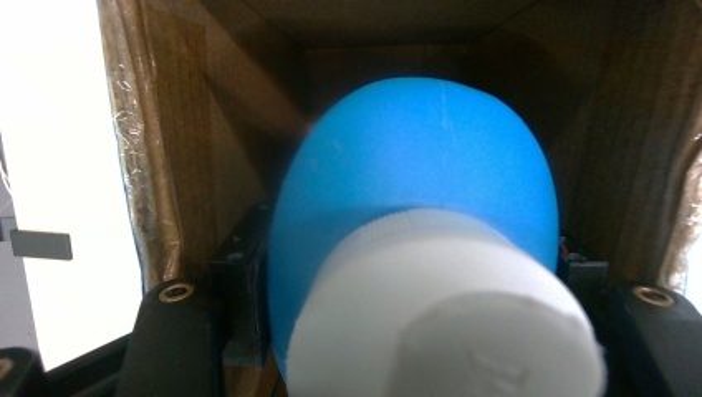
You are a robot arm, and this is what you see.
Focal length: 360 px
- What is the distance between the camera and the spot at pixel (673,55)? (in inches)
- 2.5 inches
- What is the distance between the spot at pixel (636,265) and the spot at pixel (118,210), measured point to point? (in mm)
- 297 millimetres
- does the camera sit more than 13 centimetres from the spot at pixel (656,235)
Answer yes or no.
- No
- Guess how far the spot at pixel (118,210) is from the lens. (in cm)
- 26.1 centimetres
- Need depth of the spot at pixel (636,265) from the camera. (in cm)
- 6.5 centimetres
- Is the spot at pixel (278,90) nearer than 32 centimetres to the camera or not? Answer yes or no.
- Yes
